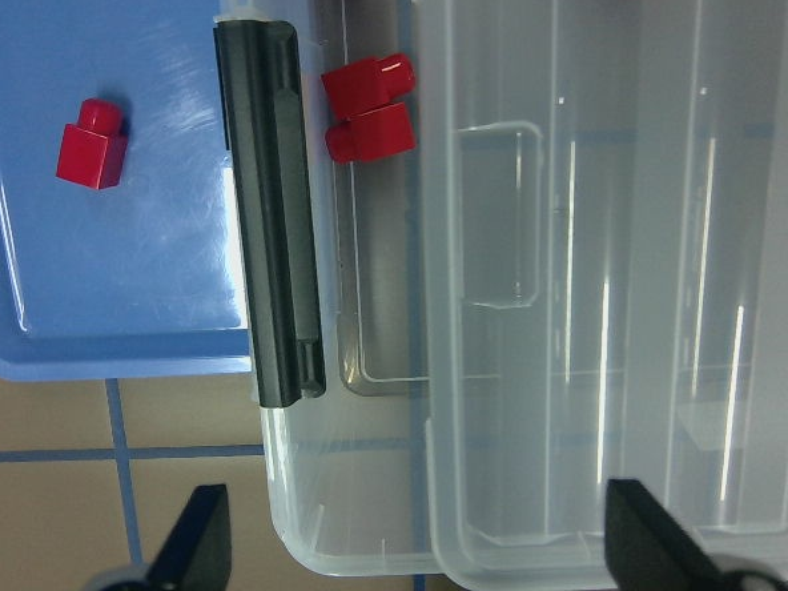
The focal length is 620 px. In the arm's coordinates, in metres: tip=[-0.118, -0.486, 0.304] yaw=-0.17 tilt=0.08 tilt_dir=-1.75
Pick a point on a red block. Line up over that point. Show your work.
Red block: at (91, 157)
Going straight down, the gripper lands at: (385, 275)
Gap right in the image ≈ -0.191 m
Gap up in the image ≈ 0.087 m
Image right, in the arm's axes = (cos(yaw), sin(yaw)) = (cos(-0.17), sin(-0.17)) = (0.986, -0.169)
Image up, in the arm's axes = (-sin(yaw), cos(yaw)) = (0.169, 0.986)
Move = gap right · image right + gap up · image up = -0.191 · (0.986, -0.169) + 0.087 · (0.169, 0.986) = (-0.174, 0.118) m
New position = tip + move = (-0.118, -0.486) + (-0.174, 0.118) = (-0.292, -0.368) m
Length of the move = √((-0.174)² + 0.118²) = 0.210 m
Lined up already (within 0.02 m)? 0.210 ≥ 0.02, so no
